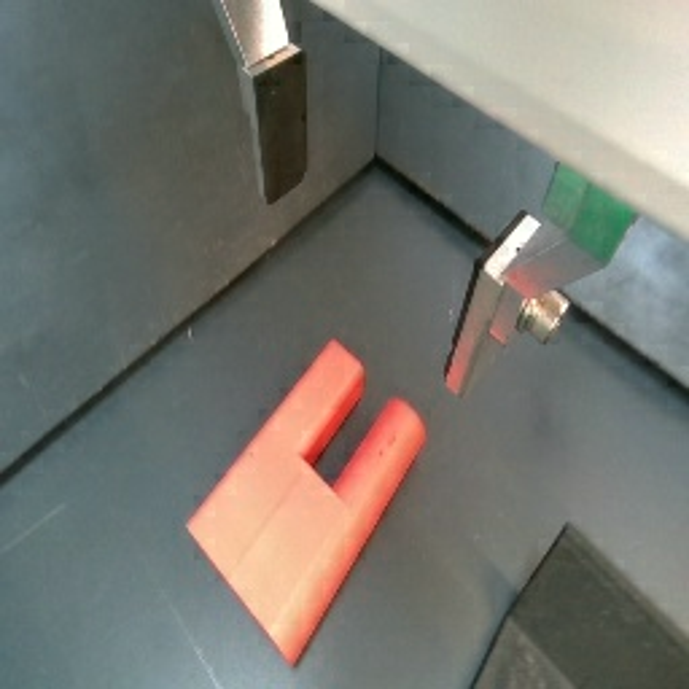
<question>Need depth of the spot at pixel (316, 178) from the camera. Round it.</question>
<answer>Depth: 30 cm.</answer>
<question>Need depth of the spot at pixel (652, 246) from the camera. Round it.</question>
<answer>Depth: 24 cm.</answer>
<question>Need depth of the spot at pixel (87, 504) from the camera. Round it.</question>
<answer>Depth: 21 cm.</answer>
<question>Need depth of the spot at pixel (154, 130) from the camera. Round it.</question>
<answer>Depth: 24 cm.</answer>
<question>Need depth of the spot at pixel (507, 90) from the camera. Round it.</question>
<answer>Depth: 6 cm.</answer>
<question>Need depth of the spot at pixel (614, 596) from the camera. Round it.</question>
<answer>Depth: 16 cm.</answer>
